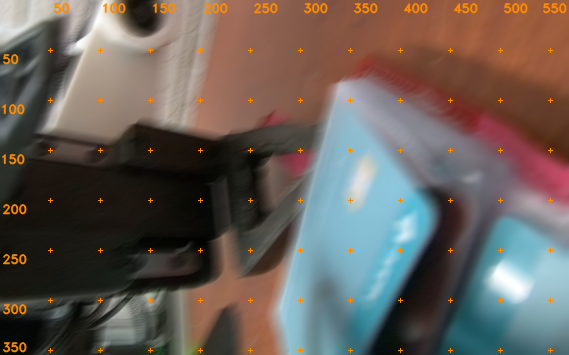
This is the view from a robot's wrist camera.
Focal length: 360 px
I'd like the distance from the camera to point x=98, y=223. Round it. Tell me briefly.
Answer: Somewhere near 6in.
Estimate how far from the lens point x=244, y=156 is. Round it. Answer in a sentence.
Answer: Its depth is about 7in.
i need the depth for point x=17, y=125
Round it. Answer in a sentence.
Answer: I'd say 3in.
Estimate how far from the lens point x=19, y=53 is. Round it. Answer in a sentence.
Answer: The depth is 3in.
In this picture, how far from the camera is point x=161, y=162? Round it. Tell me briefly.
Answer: Roughly 6in.
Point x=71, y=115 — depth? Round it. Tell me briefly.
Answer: Approximately 6in.
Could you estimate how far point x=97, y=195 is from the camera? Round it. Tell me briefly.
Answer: Looks like 6in.
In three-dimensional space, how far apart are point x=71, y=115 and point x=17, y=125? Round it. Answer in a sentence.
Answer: It's about 4in.
